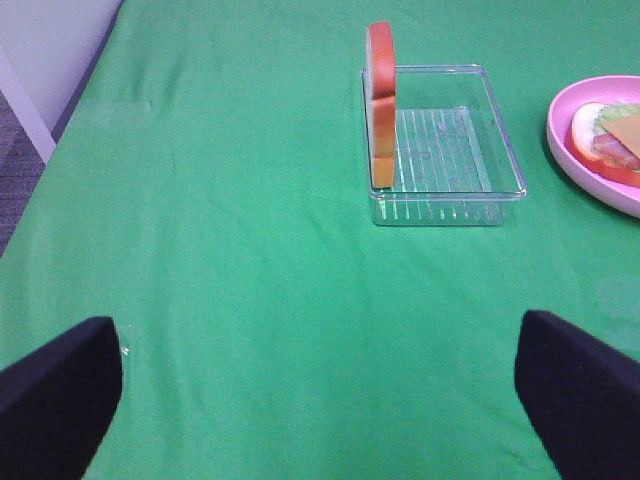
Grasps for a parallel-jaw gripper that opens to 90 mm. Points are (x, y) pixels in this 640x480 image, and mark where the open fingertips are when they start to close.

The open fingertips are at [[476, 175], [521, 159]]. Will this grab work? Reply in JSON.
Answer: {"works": false, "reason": "off_balance"}

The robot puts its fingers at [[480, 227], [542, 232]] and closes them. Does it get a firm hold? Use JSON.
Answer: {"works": false, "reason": "slips"}

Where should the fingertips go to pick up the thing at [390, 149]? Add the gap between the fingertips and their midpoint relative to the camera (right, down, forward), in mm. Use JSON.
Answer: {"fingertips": [[356, 85], [401, 64]], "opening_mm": 53, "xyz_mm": [54, -126, 436]}

